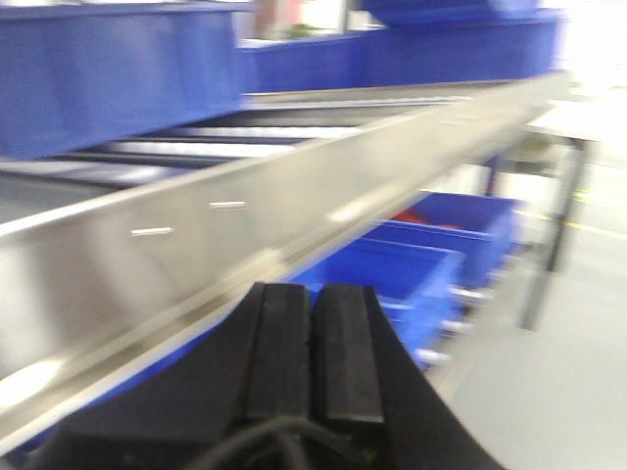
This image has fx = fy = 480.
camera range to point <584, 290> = 84.9 in.
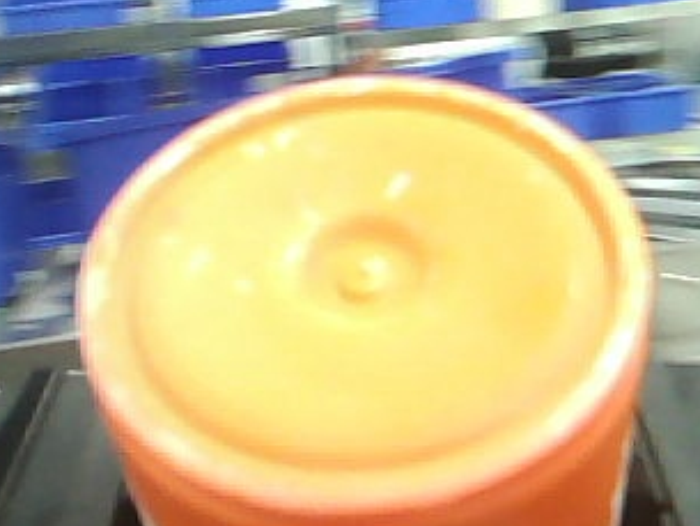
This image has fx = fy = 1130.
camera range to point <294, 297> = 3.5 in.
